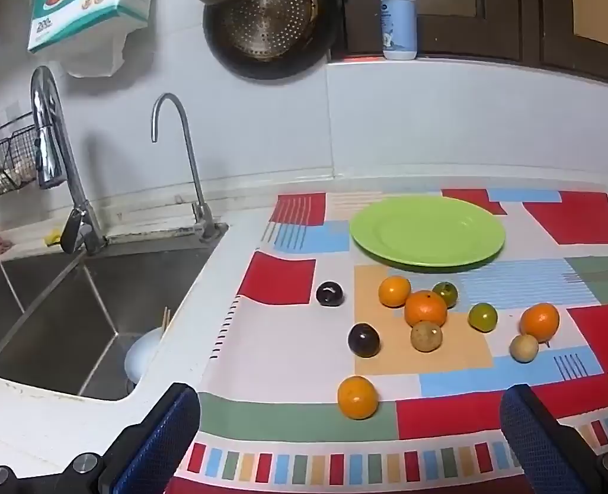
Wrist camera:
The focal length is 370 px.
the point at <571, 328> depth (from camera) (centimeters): 29.3
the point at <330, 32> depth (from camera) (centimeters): 50.5
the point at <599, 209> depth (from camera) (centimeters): 51.2
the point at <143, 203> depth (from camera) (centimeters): 70.0
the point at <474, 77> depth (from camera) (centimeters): 51.8
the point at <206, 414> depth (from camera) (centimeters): 26.6
